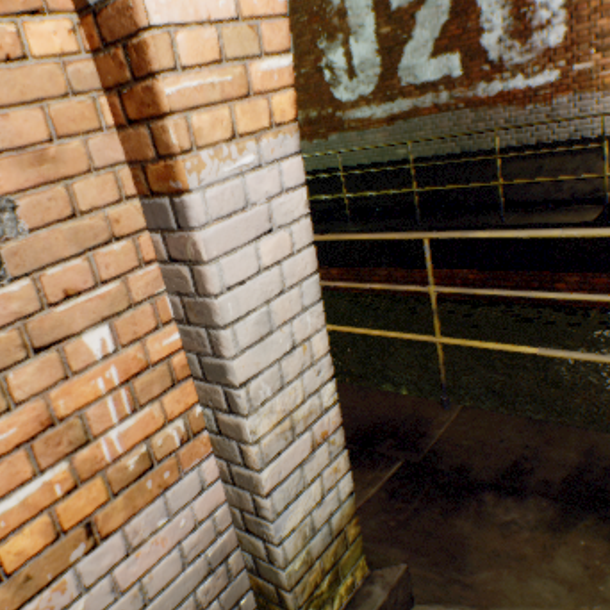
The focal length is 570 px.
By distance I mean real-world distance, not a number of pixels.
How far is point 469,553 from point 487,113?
8.94 m

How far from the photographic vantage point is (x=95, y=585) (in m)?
1.45

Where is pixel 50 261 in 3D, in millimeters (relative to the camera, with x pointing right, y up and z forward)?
(-611, 104, 1286)

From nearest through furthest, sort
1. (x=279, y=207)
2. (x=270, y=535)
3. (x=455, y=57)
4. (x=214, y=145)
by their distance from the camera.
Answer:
(x=214, y=145) < (x=279, y=207) < (x=270, y=535) < (x=455, y=57)

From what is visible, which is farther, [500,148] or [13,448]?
[500,148]

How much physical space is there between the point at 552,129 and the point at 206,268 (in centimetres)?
974

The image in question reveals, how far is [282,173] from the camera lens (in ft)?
5.37

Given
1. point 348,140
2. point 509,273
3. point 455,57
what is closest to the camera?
point 509,273

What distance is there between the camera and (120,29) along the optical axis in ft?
4.10

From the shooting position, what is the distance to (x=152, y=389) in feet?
5.13

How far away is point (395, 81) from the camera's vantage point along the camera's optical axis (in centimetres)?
1089

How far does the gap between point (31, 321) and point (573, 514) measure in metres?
2.82

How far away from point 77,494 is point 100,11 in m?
1.18

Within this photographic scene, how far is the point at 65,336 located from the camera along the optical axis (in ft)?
4.36

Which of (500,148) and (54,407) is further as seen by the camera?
(500,148)

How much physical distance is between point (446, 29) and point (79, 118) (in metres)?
10.1

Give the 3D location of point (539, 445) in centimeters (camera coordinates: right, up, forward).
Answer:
(140, -86, 378)

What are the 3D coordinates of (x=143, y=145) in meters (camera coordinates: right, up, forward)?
(-0.41, 0.40, 1.38)

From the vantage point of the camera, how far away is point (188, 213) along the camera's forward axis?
1.39 metres

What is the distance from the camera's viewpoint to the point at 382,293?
33.3ft

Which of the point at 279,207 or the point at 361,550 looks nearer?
the point at 279,207

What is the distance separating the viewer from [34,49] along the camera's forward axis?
47.9 inches

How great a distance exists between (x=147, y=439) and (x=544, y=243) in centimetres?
770
